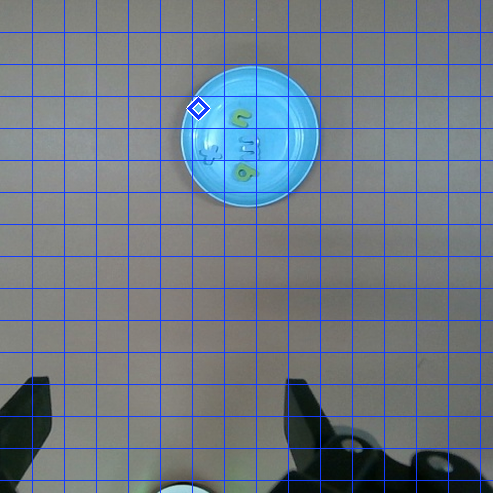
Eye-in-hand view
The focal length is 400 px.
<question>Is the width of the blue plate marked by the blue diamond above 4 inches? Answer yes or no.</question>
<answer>Yes</answer>
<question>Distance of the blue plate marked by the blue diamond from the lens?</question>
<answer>23.0 inches</answer>
